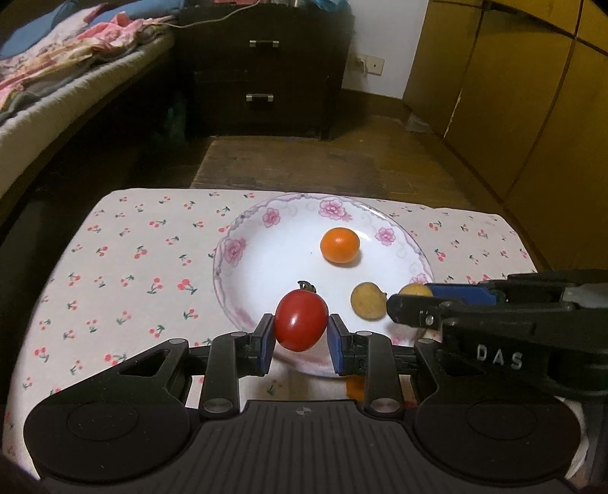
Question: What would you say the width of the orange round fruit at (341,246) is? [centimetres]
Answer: It measures about 3.6 cm.

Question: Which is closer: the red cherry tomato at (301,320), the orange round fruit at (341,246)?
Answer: The red cherry tomato is closer.

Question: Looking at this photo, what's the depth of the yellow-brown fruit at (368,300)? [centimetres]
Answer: It's 21.5 cm away.

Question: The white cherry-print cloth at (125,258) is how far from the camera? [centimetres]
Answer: It's 23.8 cm away.

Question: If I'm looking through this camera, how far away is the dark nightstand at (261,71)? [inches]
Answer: The dark nightstand at (261,71) sits about 30.6 in away.

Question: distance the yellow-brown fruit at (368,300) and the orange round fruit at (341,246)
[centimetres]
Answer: 5.7 cm or so.

